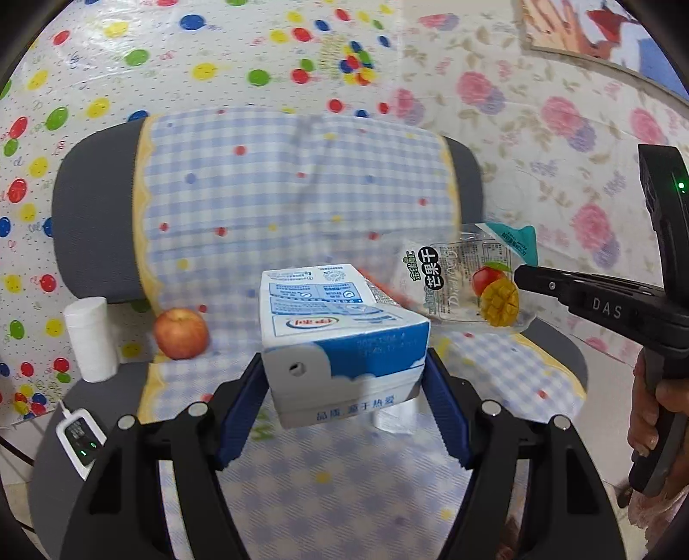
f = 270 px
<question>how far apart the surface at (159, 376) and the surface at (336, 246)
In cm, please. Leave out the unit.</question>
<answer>33.0</answer>
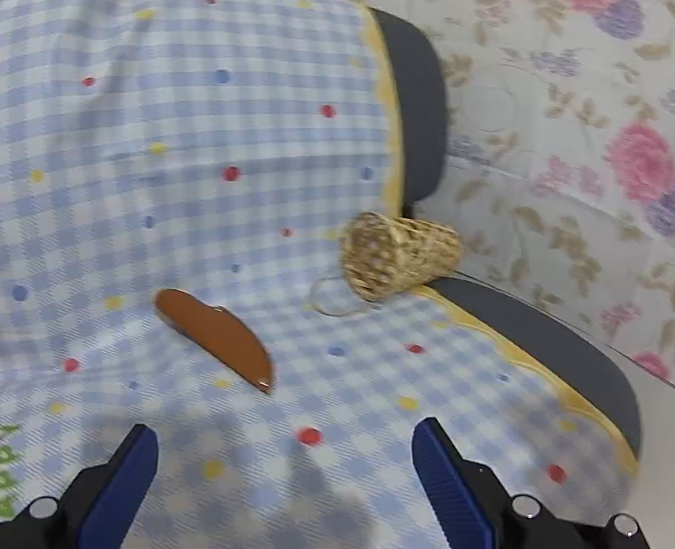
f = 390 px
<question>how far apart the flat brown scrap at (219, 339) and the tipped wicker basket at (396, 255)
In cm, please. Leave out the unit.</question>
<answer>18.9</answer>
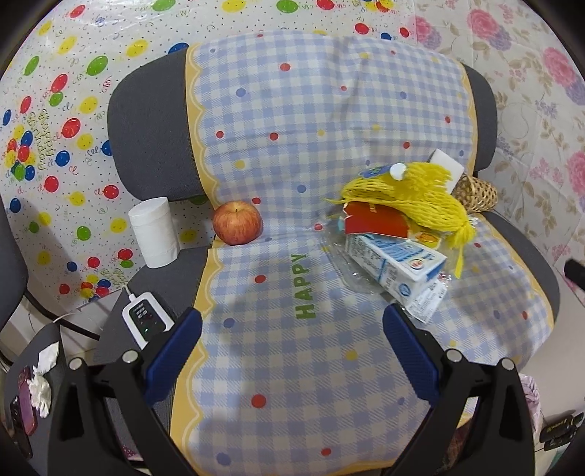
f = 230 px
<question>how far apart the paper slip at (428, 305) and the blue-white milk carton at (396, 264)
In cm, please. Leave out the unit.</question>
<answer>8.7</answer>
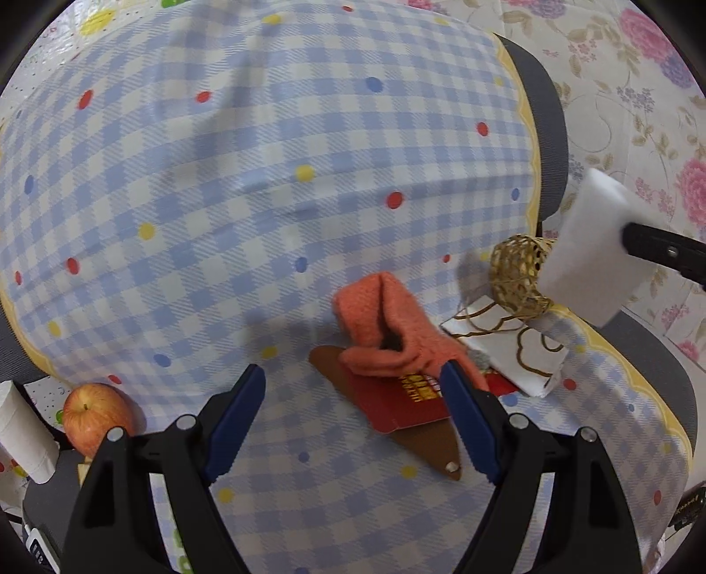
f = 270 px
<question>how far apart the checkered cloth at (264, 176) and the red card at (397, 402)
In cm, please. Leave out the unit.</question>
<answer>17.3</answer>
